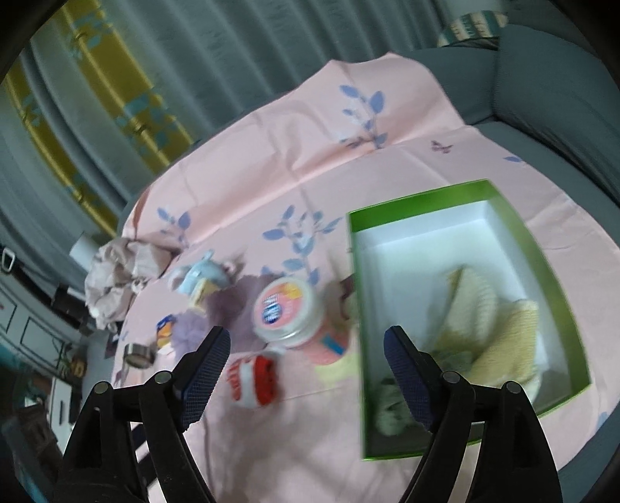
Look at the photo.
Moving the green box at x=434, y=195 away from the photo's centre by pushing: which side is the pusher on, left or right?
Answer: left
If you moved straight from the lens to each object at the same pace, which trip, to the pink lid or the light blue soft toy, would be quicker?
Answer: the pink lid
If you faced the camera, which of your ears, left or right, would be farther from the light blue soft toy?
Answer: left
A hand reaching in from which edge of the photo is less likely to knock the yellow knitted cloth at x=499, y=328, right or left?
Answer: left
